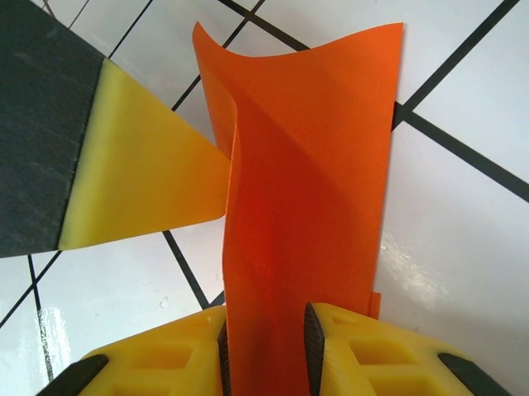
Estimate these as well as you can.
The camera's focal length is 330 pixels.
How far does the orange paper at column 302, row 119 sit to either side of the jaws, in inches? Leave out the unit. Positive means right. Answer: 0.5
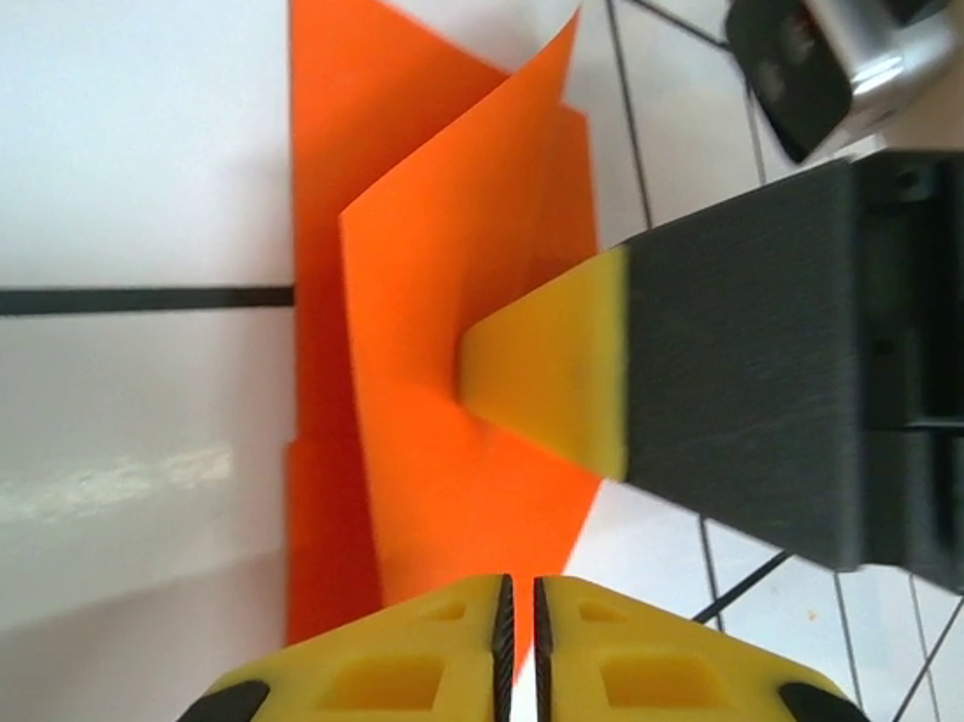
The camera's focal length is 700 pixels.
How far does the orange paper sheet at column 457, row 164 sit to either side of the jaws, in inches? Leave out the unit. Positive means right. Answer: -0.5
